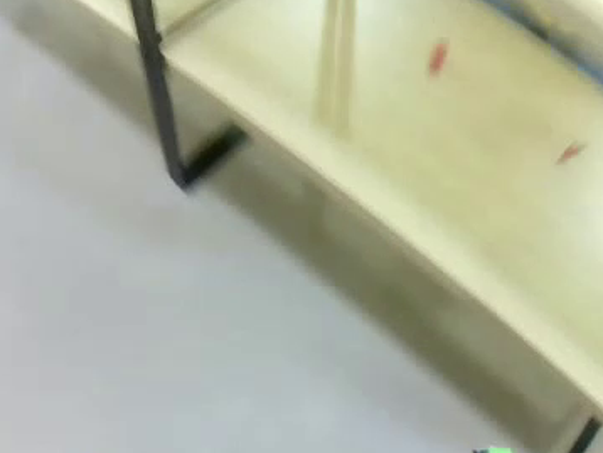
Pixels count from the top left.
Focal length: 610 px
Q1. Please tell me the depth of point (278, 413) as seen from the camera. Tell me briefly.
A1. Maybe 0.436 meters.

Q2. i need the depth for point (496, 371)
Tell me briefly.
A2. It's roughly 0.462 meters from the lens.

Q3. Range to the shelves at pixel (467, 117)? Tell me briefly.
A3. It's about 0.366 meters away.

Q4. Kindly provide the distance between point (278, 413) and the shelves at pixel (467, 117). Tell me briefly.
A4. 0.249 meters

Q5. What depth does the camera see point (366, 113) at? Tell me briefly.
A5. Depth: 0.359 meters.

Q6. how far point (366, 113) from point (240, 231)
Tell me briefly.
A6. Estimated: 0.182 meters.

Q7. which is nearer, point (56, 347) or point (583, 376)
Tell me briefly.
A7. Point (583, 376) is closer to the camera.

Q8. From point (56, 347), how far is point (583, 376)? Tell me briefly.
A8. 0.377 meters or so.

